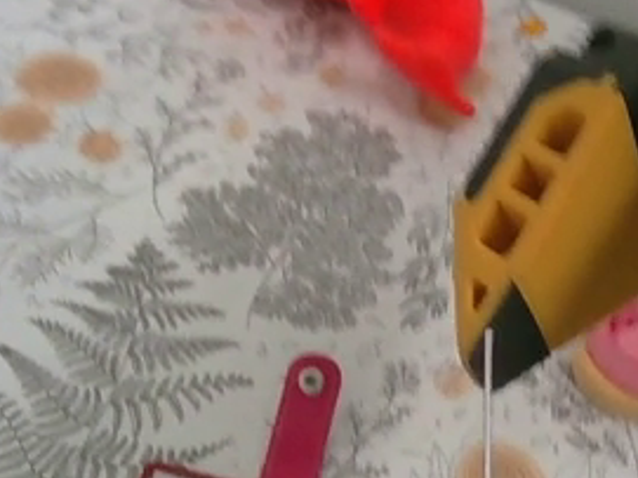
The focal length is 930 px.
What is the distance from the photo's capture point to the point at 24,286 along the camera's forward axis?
0.405 metres

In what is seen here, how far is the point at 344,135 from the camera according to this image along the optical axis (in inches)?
19.87

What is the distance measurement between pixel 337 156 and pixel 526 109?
0.297m

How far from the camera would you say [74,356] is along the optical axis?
383 millimetres

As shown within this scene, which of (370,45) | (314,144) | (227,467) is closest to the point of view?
(227,467)

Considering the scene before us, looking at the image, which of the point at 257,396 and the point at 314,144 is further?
the point at 314,144

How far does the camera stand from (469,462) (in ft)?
1.216

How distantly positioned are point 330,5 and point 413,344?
0.264 m

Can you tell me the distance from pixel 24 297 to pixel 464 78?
28.7 cm

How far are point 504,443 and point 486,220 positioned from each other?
8.36 inches

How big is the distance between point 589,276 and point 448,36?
0.348m

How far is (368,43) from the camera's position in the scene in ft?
1.869

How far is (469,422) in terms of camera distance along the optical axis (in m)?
0.384

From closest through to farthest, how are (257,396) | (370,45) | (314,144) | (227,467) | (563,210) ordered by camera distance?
1. (563,210)
2. (227,467)
3. (257,396)
4. (314,144)
5. (370,45)

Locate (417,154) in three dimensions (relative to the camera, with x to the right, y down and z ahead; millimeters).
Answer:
(54, -45, 503)

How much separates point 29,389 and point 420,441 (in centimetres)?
15.3

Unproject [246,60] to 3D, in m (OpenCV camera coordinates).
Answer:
(-0.039, -0.099, 0.538)

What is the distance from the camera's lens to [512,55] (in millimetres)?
587

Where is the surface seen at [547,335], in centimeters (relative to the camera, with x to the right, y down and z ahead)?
(4.8, 2.0, 19.2)

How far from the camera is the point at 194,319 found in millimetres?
405

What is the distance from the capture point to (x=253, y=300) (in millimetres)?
415

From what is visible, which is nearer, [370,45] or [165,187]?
[165,187]

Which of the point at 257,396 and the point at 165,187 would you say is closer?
the point at 257,396
